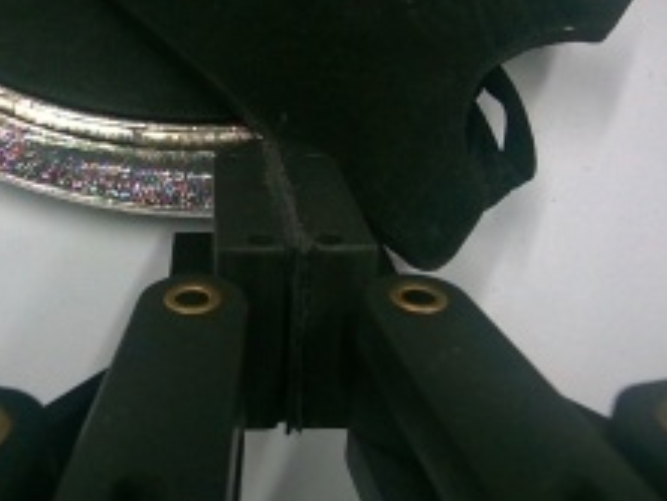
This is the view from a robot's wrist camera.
larger camera distance the spot at pixel (439, 366) or the spot at pixel (614, 233) ... The spot at pixel (614, 233).
camera-to-spot at pixel (170, 64) distance ... 10cm.
depth to the spot at pixel (221, 357) ... 6cm.
spatial distance the spot at pixel (221, 357) to the spot at pixel (439, 366) ... 2cm.
distance camera to the spot at pixel (19, 306) ... 10cm.
line length the spot at pixel (170, 64) to the spot at pixel (19, 306) ... 5cm.
the spot at pixel (7, 40) depth ... 10cm.
estimated depth of the spot at pixel (336, 445) ... 10cm.
